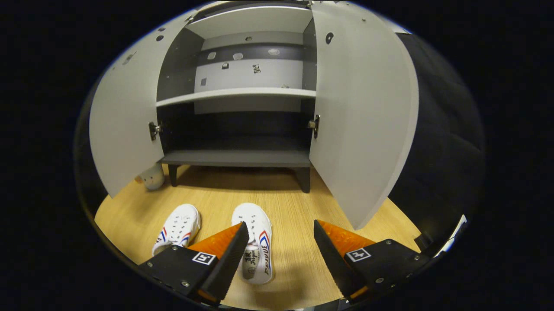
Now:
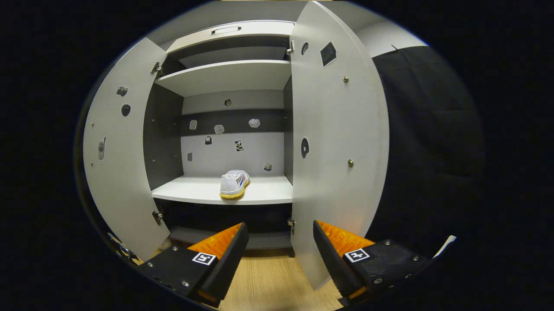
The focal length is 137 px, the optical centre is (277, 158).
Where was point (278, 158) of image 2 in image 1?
[296, 80]
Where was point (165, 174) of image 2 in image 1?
[175, 91]
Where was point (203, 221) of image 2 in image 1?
[206, 143]
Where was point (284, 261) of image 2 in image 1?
[296, 196]
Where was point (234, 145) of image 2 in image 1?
[252, 68]
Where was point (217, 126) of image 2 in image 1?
[237, 54]
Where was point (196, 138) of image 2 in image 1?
[212, 66]
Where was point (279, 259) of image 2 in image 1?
[290, 194]
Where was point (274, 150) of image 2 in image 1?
[292, 73]
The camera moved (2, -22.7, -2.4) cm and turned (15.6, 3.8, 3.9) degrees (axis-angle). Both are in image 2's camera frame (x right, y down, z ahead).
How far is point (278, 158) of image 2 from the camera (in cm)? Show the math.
In image 1: (296, 80)
Lens distortion: too large to triangulate
Estimated depth ≈ 63.8 cm
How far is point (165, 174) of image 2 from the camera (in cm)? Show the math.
In image 1: (175, 91)
Lens distortion: too large to triangulate
Estimated depth ≈ 41.3 cm
